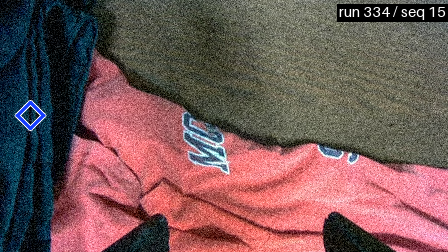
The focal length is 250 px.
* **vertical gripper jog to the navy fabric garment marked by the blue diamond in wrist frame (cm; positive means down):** -1.6
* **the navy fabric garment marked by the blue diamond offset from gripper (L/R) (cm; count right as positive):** -13.9
